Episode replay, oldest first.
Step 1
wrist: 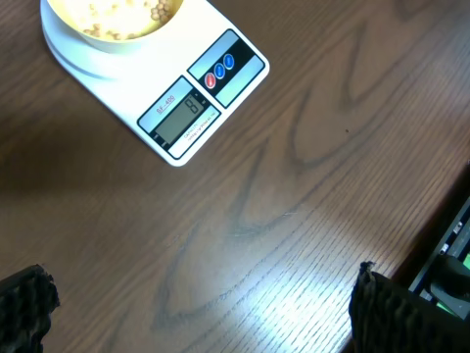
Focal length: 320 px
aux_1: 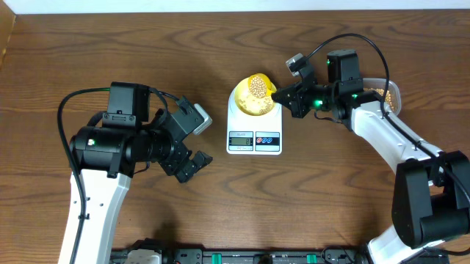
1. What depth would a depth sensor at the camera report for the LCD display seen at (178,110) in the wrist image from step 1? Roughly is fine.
31 cm
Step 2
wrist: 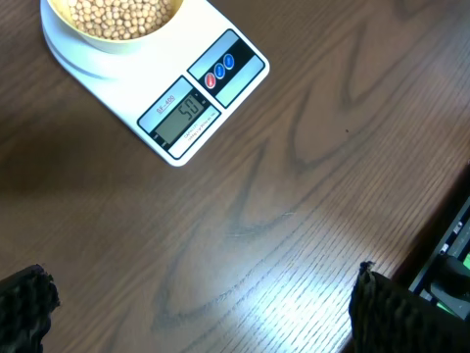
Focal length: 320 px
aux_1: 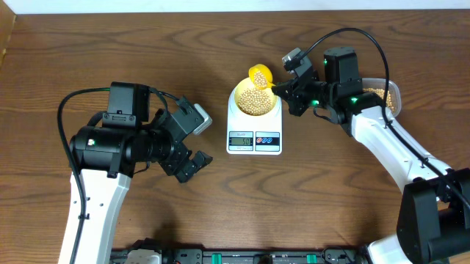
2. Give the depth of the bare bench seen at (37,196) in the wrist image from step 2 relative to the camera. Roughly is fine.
29 cm
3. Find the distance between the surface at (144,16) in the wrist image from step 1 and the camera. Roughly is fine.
28 cm
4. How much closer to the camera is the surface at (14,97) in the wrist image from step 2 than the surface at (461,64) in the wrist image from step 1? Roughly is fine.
11 cm
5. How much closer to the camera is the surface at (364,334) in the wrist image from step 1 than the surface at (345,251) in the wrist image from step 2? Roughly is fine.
26 cm
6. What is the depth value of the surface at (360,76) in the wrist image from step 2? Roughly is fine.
38 cm
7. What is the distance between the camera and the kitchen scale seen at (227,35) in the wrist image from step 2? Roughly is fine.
33 cm
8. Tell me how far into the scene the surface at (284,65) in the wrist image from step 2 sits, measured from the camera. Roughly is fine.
36 cm
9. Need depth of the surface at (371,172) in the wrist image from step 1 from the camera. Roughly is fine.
37 cm
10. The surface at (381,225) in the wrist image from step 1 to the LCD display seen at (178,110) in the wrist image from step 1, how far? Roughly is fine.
25 cm
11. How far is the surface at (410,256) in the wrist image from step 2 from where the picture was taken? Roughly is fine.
36 cm
